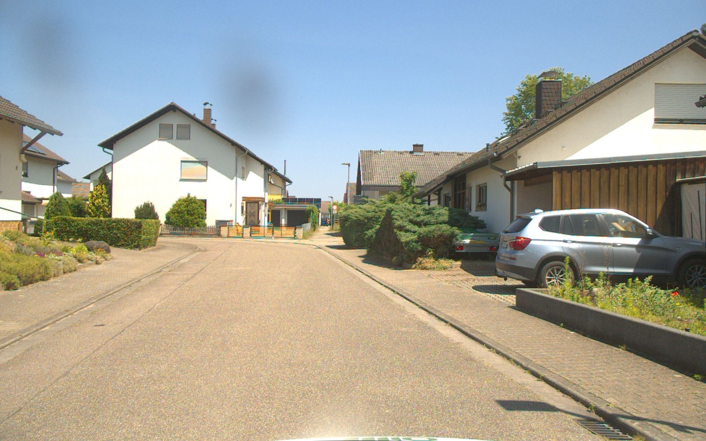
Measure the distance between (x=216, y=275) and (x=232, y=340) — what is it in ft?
29.0

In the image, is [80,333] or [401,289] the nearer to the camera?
[80,333]

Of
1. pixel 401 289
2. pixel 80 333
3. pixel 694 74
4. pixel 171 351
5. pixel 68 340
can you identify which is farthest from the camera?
pixel 694 74

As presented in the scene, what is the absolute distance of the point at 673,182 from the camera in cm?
1524

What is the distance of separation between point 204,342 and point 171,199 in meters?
39.7

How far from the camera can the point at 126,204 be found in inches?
1764

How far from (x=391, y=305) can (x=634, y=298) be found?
13.4ft

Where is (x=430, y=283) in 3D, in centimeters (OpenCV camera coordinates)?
(171, 152, 1408)

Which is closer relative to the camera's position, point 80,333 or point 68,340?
point 68,340

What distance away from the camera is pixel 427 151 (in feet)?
173

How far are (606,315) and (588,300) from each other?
1.15 m

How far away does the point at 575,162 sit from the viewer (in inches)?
596

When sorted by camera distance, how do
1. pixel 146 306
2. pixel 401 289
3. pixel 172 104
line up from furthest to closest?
1. pixel 172 104
2. pixel 401 289
3. pixel 146 306

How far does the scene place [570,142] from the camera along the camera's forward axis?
18.4m

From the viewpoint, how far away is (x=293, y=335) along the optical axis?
7885mm

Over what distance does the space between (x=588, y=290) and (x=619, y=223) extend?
14.9 ft

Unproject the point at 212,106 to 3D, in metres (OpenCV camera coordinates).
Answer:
(-12.01, -8.63, 48.74)

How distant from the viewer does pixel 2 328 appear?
27.5 ft

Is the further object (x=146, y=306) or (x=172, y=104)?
(x=172, y=104)

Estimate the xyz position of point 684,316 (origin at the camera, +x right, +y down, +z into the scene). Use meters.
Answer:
(4.64, 1.35, 8.45)

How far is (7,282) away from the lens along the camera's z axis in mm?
11664

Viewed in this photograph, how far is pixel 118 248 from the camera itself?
23.9 m

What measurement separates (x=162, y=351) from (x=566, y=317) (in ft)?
18.9
